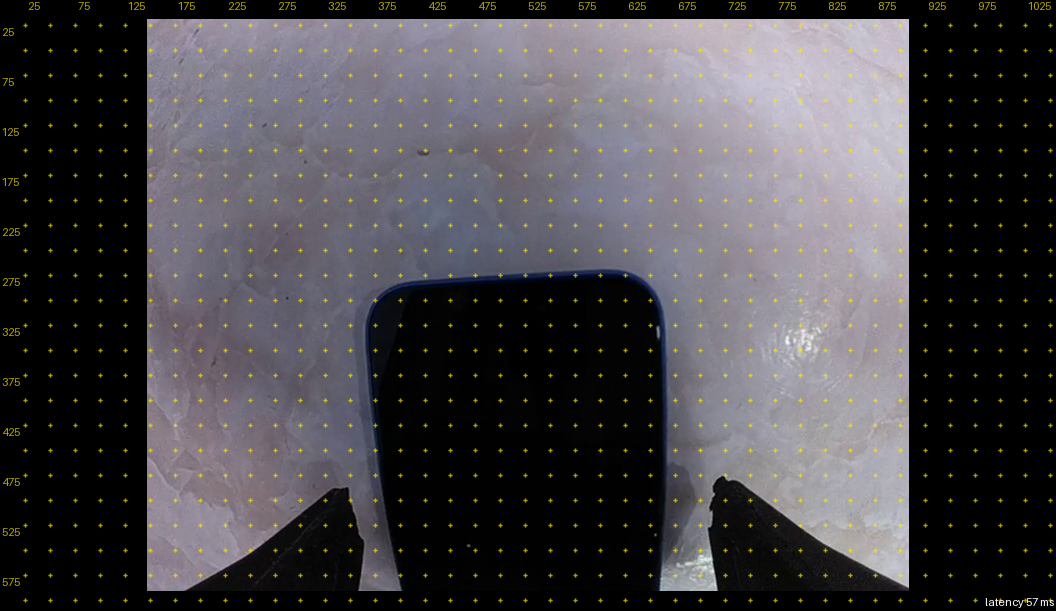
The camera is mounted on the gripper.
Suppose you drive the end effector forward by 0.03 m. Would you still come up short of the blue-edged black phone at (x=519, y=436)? nope
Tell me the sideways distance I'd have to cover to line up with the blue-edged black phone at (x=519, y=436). left by 0.004 m
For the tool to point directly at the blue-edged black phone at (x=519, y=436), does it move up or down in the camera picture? up
